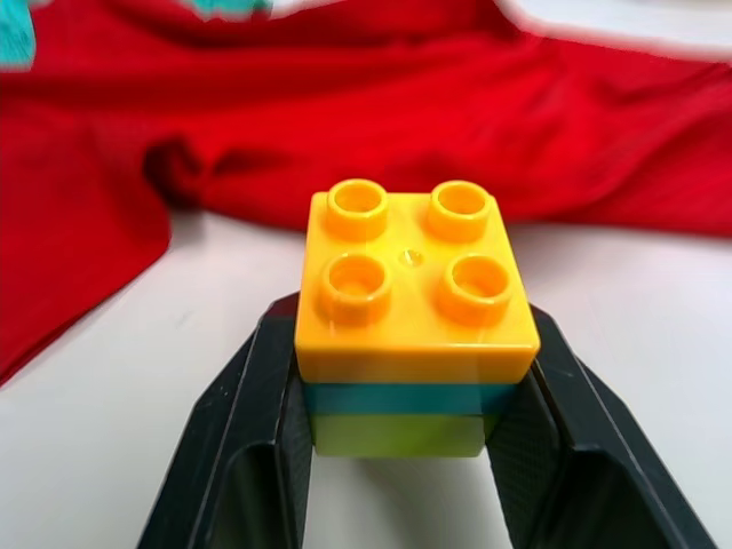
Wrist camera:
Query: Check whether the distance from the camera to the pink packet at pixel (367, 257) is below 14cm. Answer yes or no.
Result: Pink packet not found
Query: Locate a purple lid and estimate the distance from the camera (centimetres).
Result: No purple lid in view
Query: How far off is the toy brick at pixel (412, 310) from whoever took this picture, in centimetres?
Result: About 6.4cm
